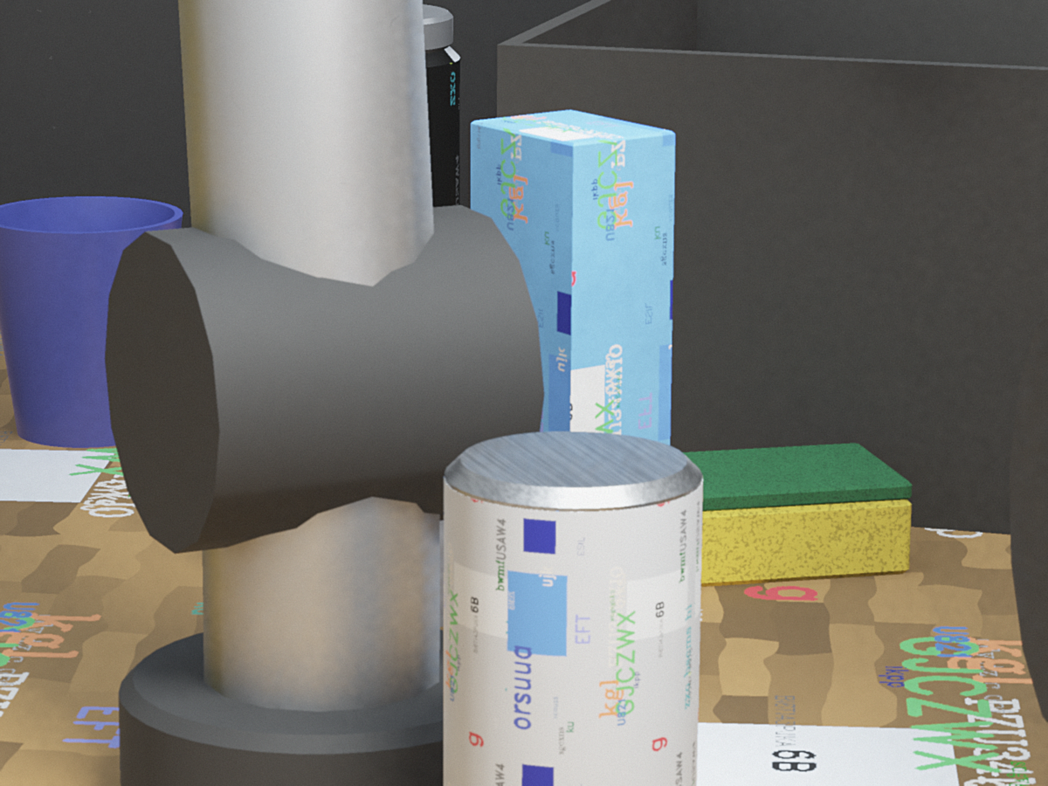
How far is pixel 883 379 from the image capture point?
1298 millimetres

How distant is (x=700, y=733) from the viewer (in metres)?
1.081

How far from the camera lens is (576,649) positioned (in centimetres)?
89.2

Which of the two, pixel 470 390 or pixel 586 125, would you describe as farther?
pixel 586 125

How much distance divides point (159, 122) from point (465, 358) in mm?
906

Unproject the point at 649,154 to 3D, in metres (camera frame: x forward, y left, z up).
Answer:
(1.066, -0.037, 0.071)

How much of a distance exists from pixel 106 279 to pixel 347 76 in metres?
0.446

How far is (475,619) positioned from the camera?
0.902m

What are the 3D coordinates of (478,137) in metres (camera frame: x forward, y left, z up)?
(1.085, 0.014, 0.077)

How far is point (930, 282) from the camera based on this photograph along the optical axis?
50.60 inches

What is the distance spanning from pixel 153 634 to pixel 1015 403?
0.327 m

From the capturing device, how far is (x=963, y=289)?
1.283 meters

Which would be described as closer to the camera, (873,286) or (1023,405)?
(1023,405)

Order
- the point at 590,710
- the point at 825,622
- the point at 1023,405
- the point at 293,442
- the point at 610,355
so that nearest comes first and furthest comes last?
1. the point at 1023,405
2. the point at 590,710
3. the point at 293,442
4. the point at 610,355
5. the point at 825,622

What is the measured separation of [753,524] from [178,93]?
27.58 inches

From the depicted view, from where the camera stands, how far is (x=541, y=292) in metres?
1.070

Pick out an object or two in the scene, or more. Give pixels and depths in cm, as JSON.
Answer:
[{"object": "sponge", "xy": [801, 514], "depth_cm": 123.2}]

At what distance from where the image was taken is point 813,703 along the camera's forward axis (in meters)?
1.109
